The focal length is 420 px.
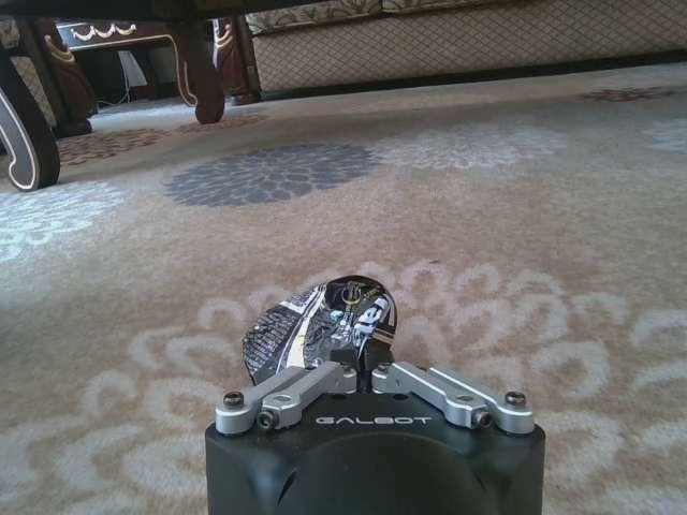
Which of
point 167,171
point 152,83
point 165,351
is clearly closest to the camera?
point 165,351

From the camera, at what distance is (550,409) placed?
215 mm

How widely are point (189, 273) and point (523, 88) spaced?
4.150 ft

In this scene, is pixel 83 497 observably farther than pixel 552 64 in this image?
No

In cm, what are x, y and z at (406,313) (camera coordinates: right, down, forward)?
(4.9, 3.9, 30.5)

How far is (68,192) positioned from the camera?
30.04 inches

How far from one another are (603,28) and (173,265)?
162.7 cm

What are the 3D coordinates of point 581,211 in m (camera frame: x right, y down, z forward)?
(0.249, -0.049, 0.428)

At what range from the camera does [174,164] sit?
2.861 ft

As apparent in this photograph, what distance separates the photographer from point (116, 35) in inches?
76.55

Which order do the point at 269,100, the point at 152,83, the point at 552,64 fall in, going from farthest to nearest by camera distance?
1. the point at 152,83
2. the point at 269,100
3. the point at 552,64

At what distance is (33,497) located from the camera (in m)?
0.204

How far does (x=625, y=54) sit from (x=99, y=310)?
5.796ft

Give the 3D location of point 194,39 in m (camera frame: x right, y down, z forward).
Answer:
(-0.442, -0.684, 1.292)

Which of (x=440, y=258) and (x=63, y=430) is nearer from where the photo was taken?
(x=63, y=430)

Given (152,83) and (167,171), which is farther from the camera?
(152,83)

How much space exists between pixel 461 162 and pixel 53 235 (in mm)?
581

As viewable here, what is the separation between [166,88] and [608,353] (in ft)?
9.739

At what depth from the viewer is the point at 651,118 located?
29.50 inches

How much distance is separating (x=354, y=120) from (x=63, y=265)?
0.824 meters

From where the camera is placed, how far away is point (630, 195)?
449 millimetres

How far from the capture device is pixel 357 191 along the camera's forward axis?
1.871 ft

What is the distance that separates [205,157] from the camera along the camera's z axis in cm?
90.5
